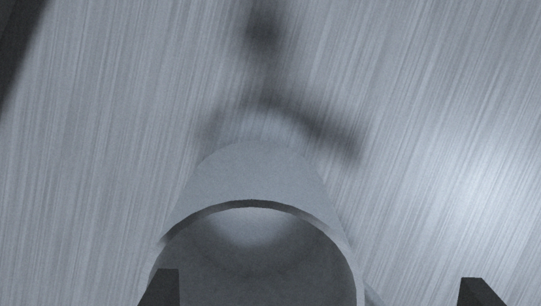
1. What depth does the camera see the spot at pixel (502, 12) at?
22.4 cm
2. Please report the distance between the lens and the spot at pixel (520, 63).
23.0 cm
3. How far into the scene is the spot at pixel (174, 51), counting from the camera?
22.6 cm
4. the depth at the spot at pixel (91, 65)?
22.7 cm
